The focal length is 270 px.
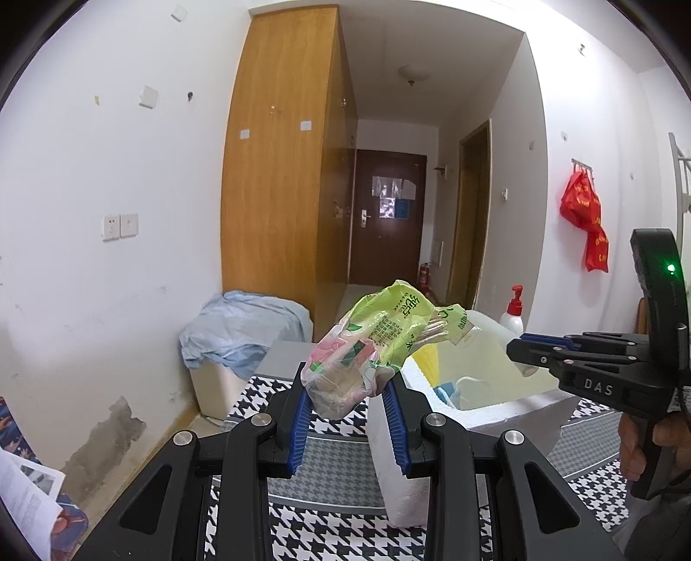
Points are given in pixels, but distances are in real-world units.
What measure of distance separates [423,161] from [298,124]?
2.850 meters

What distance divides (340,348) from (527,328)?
164.0 centimetres

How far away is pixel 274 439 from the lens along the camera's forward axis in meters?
0.074

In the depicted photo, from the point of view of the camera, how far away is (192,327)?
3.686ft

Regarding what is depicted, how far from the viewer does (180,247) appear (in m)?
1.057

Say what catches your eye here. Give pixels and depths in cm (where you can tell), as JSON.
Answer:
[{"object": "blue cloth-covered bin", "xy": [246, 328], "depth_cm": 116.9}, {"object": "white foam box", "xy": [488, 401]}]

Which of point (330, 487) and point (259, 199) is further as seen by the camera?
point (259, 199)

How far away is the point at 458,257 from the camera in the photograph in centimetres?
271.6

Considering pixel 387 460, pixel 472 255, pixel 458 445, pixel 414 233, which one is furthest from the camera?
pixel 414 233

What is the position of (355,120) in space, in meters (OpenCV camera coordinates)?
(0.105, -2.402, 2.977)

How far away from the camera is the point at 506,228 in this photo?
1.617 metres

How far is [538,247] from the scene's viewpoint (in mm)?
1231

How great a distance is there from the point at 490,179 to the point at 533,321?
1236mm

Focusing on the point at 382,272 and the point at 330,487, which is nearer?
the point at 330,487

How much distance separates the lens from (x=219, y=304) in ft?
4.518

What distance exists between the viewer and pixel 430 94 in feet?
7.317

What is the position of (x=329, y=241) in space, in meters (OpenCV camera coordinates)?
(-0.128, -0.416, 1.857)

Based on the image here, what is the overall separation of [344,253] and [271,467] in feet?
10.292
